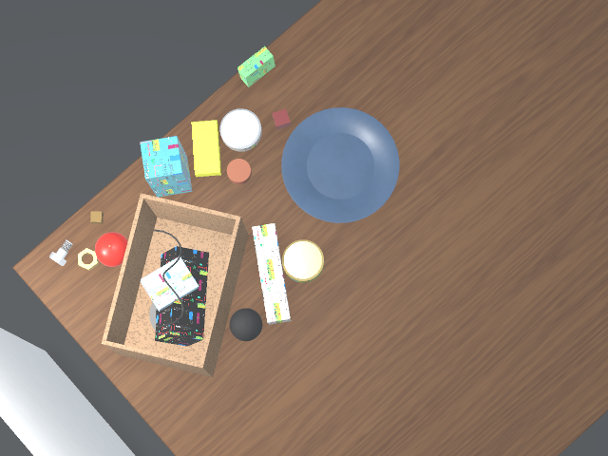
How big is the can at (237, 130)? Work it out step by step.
True size ≈ 8.4 cm
Opposite edges: (222, 139), (259, 120)
Apparent size = √((259 − 222)² + (139 − 120)²) = 42 px
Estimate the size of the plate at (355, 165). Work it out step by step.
True size ≈ 24.0 cm
Opposite edges: (281, 165), (398, 165)
Apparent size = 398 − 281 = 117 px
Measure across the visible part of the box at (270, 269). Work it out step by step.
True size ≈ 19.9 cm
Opposite edges: (263, 225), (279, 322)
Apparent size = √((279 − 263)² + (322 − 225)²) = 98 px
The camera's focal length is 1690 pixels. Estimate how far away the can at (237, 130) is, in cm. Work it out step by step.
Depth = focal length × true size / apparent size = 1690 × 8.4 / 42 = 338.0 cm
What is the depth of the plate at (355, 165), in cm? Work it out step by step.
Depth = focal length × true size / apparent size = 1690 × 24.0 / 117 = 346.7 cm
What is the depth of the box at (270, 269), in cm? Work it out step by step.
Depth = focal length × true size / apparent size = 1690 × 19.9 / 98 = 343.2 cm
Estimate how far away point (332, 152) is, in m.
3.50
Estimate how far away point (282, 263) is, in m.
3.43
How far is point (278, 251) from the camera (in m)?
3.43
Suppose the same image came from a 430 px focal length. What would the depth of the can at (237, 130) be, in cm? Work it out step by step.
Depth = focal length × true size / apparent size = 430 × 8.4 / 42 = 86.0 cm
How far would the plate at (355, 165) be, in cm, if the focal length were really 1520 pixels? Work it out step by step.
Depth = focal length × true size / apparent size = 1520 × 24.0 / 117 = 311.8 cm
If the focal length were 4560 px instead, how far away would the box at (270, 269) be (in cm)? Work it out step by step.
Depth = focal length × true size / apparent size = 4560 × 19.9 / 98 = 926.0 cm
